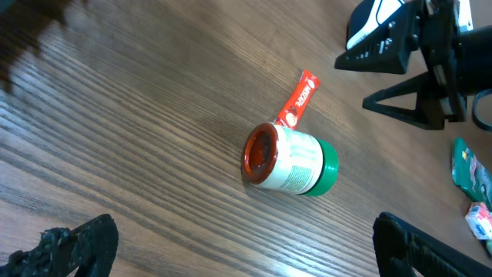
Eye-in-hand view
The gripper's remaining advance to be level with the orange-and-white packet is 230 mm.
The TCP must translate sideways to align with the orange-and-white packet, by 53 mm right.
